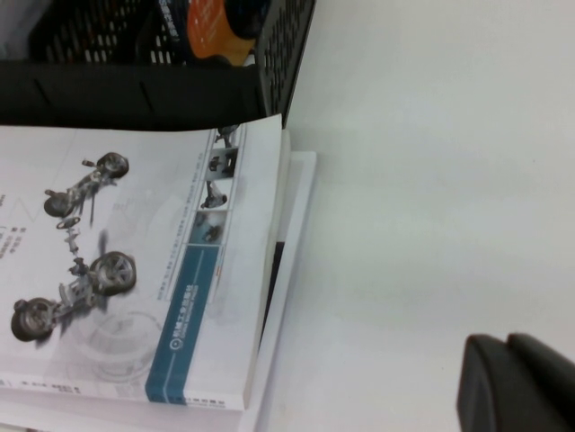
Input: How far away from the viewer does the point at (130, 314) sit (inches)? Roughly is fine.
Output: 12 inches
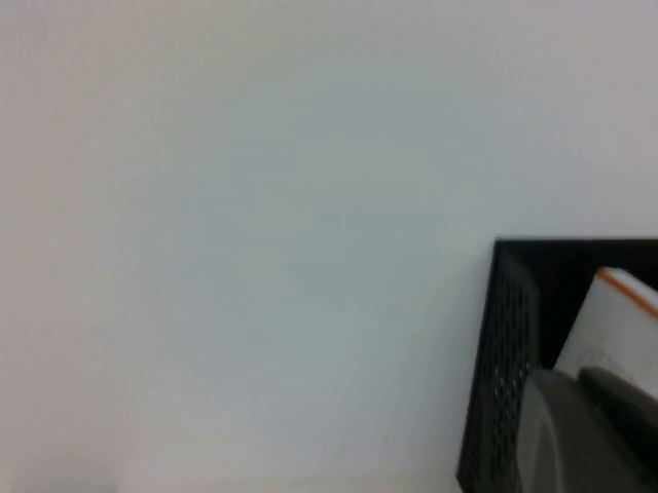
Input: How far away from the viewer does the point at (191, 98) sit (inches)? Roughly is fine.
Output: 19 inches
